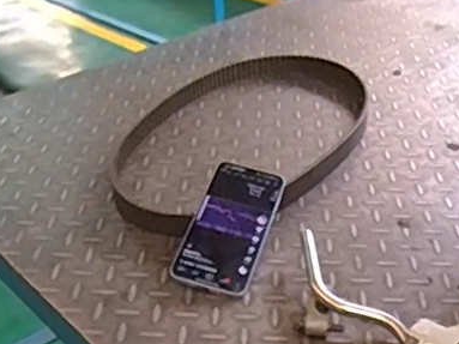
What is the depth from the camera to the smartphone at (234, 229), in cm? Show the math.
Edges: (251, 168), (203, 289)
True span parallel to the image plane ≈ 13.5 cm
Span in the image = √((251 - 203)² + (289 - 168)²) = 130 px
Focal length ≈ 710 px
Distance = focal length × true span / span in the image = 710 × 13.5 / 130 = 73.7 cm
